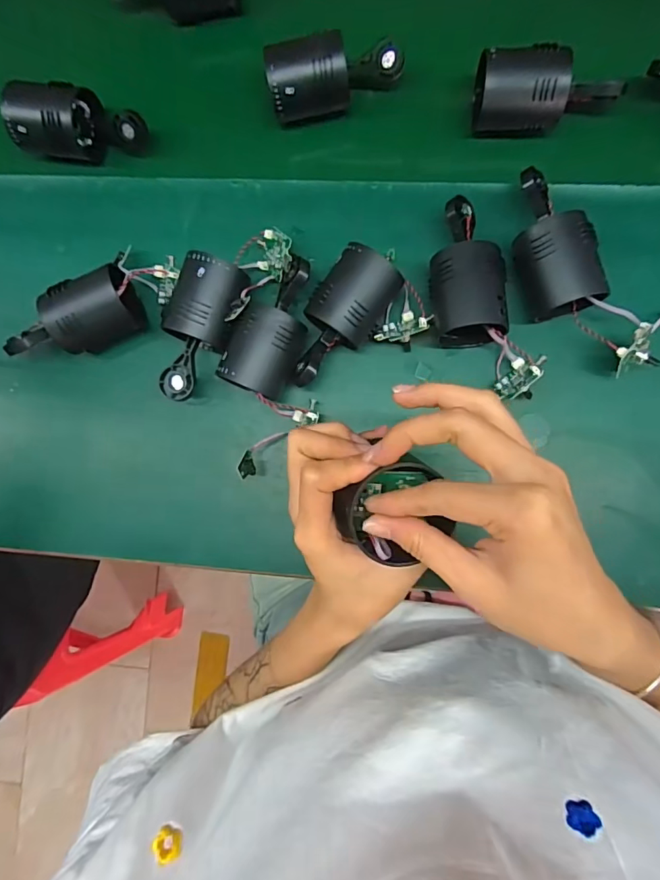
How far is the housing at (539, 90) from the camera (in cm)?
39.2
